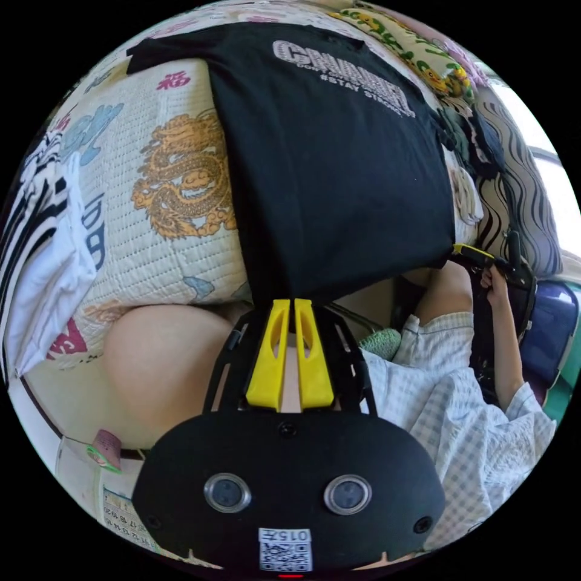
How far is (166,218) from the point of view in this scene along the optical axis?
0.153m

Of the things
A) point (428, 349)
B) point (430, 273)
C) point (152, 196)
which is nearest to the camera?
point (152, 196)

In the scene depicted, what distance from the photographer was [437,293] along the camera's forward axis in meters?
0.415

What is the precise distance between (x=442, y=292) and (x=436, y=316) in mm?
92

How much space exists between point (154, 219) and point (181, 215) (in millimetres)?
34

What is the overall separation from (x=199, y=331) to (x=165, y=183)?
194 millimetres

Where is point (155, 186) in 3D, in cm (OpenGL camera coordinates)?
(-16.4, 13.2, -13.8)

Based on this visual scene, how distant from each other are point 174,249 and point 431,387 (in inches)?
19.58

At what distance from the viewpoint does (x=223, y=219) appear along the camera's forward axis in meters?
0.183

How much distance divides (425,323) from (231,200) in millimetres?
534

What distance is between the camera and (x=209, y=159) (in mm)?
159

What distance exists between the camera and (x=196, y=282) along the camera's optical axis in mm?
198

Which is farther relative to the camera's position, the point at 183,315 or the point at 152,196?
the point at 183,315

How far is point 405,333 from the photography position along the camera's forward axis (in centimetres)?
40.2

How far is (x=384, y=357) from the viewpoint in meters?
0.368

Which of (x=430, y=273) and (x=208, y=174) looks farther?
(x=430, y=273)

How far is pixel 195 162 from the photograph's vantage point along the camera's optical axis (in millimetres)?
152

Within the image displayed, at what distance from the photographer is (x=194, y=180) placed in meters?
0.158

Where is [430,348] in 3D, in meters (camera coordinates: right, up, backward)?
(0.342, -0.128, -0.328)

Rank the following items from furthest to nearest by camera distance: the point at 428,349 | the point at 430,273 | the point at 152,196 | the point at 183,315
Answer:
the point at 430,273, the point at 428,349, the point at 183,315, the point at 152,196

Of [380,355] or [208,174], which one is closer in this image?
[208,174]

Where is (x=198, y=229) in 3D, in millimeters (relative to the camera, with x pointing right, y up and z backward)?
(-110, 78, -173)

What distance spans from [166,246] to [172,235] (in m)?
0.014
